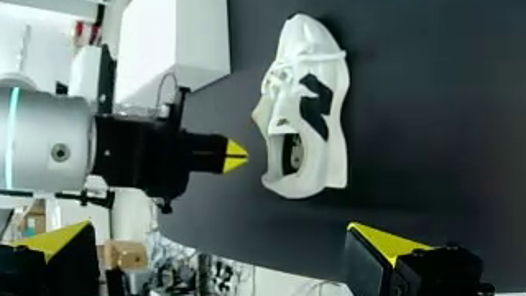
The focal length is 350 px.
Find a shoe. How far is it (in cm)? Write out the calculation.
Position in the image: (306, 79)
Endpoints: (257, 105), (341, 108)
Span in pixels = sqrt((341 - 257)^2 + (108 - 105)^2) = 84 px
True span ≈ 12.6 cm
Distance = focal length * true span / span in pixels = 350 * 12.6 / 84 = 52.5 cm
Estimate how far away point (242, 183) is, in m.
0.691
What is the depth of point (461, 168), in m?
0.344
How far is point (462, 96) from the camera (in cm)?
35.3
